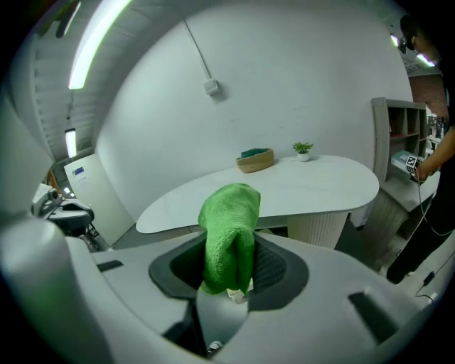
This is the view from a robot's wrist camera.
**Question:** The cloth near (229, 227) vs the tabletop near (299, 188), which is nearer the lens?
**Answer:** Closer: the cloth

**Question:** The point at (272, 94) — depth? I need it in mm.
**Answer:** I'd estimate 528 mm.

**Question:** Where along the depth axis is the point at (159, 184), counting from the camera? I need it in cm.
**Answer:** 117.4 cm from the camera.

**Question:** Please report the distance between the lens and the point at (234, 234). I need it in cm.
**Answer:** 8.0 cm, roughly.

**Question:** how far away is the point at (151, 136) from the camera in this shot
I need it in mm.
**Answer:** Roughly 912 mm.

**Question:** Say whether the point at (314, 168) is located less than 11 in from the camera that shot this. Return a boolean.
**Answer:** false

